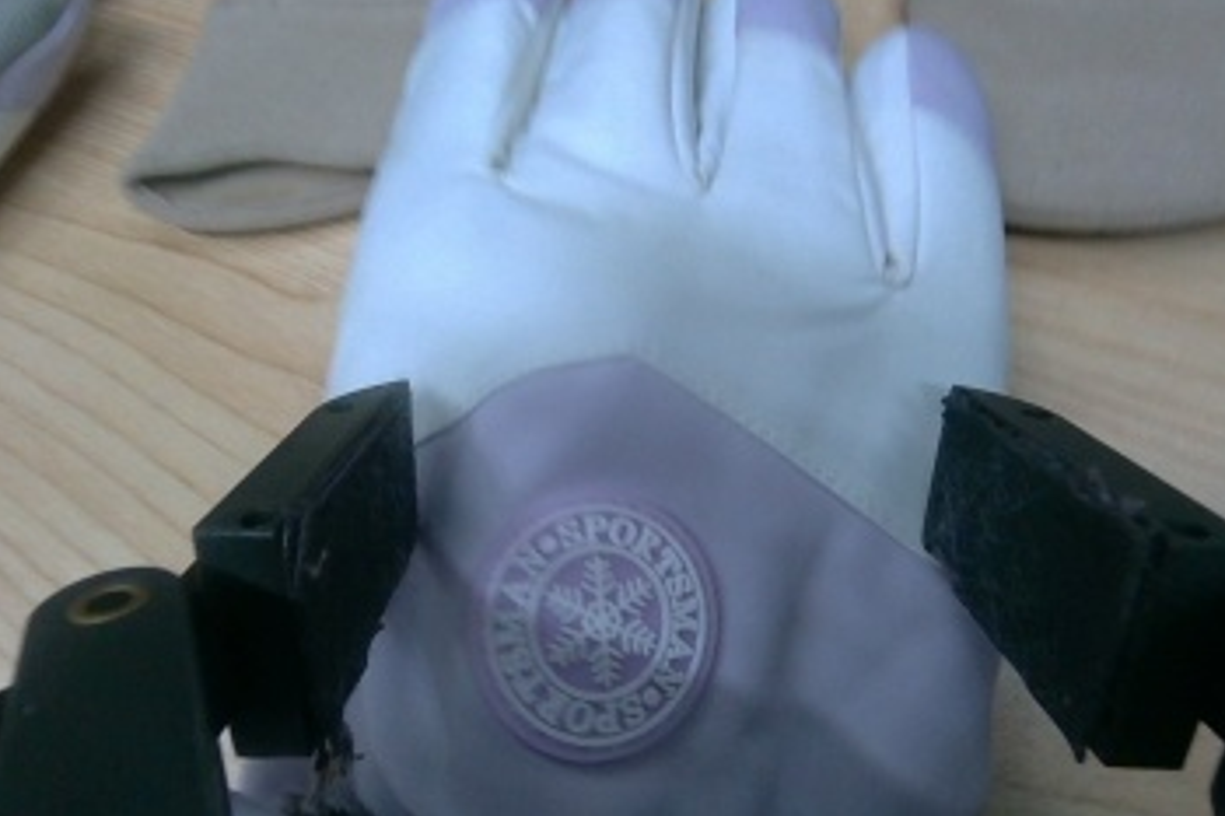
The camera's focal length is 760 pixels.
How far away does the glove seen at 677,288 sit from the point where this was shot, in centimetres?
10.2 centimetres
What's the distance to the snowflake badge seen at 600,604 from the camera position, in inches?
3.1 inches
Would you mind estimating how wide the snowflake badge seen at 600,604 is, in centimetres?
2.4 centimetres
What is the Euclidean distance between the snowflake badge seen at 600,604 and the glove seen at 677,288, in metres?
0.044 metres
